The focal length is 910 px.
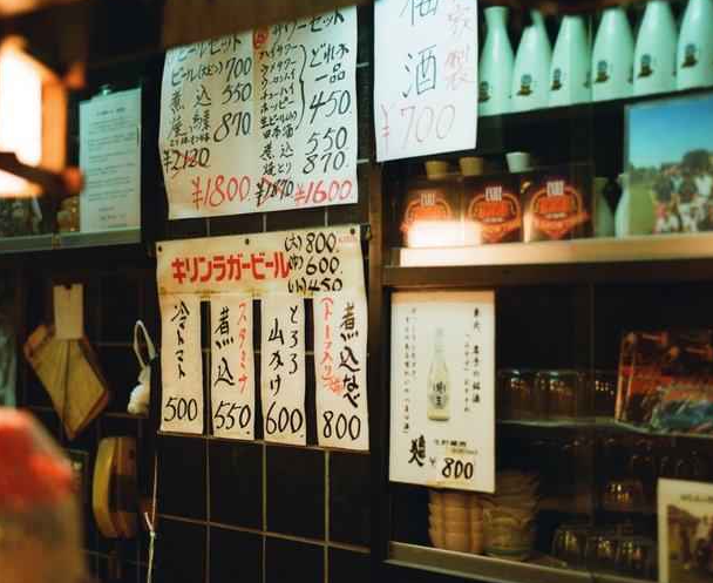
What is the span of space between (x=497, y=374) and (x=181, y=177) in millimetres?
1719

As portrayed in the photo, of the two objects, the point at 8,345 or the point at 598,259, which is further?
the point at 8,345

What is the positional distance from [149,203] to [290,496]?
1.50m

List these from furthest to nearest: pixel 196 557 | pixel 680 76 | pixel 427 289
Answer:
pixel 196 557
pixel 427 289
pixel 680 76

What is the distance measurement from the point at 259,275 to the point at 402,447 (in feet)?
3.17

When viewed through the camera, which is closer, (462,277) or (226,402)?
(462,277)

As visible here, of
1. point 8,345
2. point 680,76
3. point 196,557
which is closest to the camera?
point 680,76

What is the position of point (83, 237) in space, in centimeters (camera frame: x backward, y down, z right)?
(-451, -27, -136)

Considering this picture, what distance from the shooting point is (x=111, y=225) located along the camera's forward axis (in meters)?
4.41

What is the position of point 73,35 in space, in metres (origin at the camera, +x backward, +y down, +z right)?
(-1.76, -0.50, -0.55)

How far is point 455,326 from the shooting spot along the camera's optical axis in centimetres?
334

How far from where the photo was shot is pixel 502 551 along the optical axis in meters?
3.25

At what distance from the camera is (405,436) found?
11.2ft

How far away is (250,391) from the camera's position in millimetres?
3874

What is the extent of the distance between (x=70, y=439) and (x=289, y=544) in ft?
6.39

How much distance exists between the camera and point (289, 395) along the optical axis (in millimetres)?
3730

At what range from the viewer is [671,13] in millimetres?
2996

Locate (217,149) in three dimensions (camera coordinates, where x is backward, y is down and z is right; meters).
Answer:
(-3.98, -0.62, -0.61)

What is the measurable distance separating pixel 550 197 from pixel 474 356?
63 centimetres

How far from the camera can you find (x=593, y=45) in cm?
309

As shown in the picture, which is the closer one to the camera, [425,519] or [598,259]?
[598,259]

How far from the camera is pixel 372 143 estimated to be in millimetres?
3466

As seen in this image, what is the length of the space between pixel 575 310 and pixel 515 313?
43 centimetres
